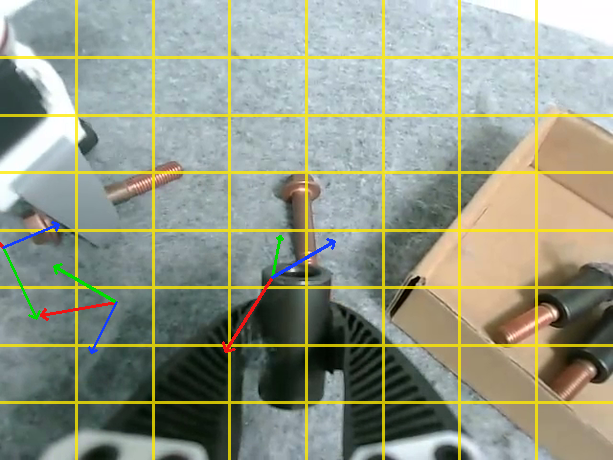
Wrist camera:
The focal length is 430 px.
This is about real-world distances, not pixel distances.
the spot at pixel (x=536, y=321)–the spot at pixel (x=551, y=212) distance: 81 mm
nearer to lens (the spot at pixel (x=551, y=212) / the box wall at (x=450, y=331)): the box wall at (x=450, y=331)
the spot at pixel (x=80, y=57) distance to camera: 263 mm
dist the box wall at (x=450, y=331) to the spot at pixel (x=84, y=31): 283 mm
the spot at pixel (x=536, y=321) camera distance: 193 mm
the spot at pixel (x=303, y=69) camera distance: 290 mm
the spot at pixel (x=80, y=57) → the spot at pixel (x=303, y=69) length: 137 mm
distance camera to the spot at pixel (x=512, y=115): 296 mm
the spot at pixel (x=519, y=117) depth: 296 mm
